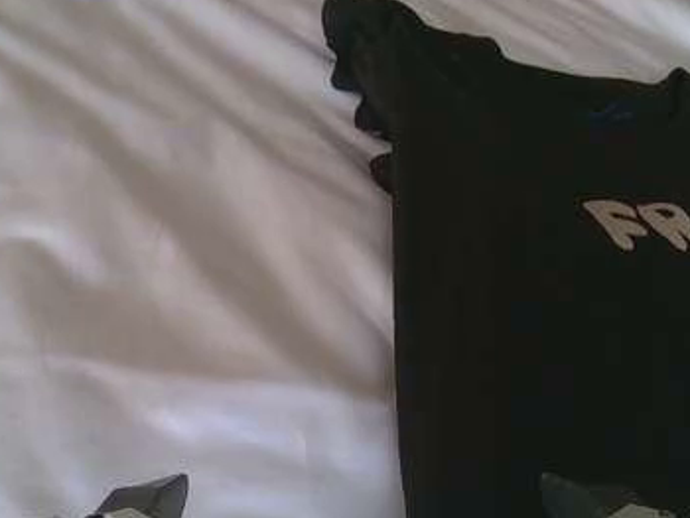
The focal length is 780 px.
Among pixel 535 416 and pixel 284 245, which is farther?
pixel 284 245

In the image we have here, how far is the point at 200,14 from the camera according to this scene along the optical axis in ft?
1.745

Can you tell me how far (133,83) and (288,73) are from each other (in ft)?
0.351

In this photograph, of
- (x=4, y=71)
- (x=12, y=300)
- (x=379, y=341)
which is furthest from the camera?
(x=4, y=71)

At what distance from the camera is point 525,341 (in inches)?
12.98

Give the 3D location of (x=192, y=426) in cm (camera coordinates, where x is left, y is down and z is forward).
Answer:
(5.2, 5.7, 26.2)

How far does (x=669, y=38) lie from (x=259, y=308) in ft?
2.013

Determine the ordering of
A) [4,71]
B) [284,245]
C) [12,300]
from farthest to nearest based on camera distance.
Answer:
1. [4,71]
2. [284,245]
3. [12,300]

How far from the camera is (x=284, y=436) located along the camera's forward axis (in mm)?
269

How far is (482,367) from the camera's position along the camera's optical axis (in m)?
0.308

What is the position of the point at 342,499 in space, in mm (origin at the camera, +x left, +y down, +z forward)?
(1, 81, 257)

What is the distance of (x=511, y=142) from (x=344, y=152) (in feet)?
0.364

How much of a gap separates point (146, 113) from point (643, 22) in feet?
1.860

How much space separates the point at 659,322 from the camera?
37.3cm

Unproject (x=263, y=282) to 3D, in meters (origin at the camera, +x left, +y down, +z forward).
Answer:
(0.034, 0.010, 0.326)

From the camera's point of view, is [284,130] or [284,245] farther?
[284,130]

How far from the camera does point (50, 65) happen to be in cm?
42.6

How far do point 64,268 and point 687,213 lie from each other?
0.360 m

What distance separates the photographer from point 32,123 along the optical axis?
14.82 inches

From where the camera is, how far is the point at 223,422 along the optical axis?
267mm

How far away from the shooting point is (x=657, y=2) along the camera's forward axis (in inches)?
31.49

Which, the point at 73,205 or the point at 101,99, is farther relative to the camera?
the point at 101,99

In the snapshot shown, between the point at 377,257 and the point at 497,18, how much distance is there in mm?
396
